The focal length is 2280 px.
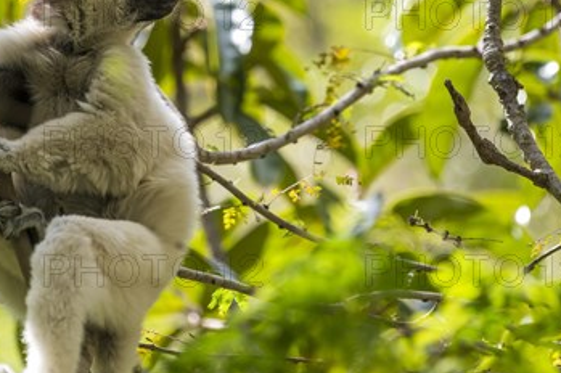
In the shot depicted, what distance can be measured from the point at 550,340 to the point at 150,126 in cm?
498

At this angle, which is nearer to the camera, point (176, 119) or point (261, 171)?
point (176, 119)

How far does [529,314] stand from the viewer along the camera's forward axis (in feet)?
27.3

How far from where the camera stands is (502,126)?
14064 millimetres

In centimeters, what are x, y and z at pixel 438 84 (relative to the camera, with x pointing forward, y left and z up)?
(1658, -114, 74)

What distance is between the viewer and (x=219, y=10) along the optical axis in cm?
1698

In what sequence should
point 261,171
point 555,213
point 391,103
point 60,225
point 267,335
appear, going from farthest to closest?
point 555,213
point 391,103
point 261,171
point 60,225
point 267,335

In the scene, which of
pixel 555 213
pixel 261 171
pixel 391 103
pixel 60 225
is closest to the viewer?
pixel 60 225

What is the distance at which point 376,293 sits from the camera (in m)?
6.80

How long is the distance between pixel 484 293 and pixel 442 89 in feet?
31.6

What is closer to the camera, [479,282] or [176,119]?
[479,282]

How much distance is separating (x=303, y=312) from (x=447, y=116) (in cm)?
1043

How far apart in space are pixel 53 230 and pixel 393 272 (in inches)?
166

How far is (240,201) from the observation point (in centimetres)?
1261

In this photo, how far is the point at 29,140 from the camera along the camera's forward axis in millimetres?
11634

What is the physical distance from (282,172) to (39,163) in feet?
16.3

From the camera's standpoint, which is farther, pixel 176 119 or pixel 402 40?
pixel 402 40

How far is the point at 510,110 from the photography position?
32.5 ft

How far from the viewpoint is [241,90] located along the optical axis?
16782 millimetres

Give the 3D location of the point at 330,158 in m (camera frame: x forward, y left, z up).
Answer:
(17.52, -0.38, 0.22)

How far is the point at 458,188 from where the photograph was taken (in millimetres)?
36936

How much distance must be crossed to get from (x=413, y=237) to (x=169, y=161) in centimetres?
277

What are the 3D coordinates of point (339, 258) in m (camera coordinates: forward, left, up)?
(6.39, -0.17, -0.20)
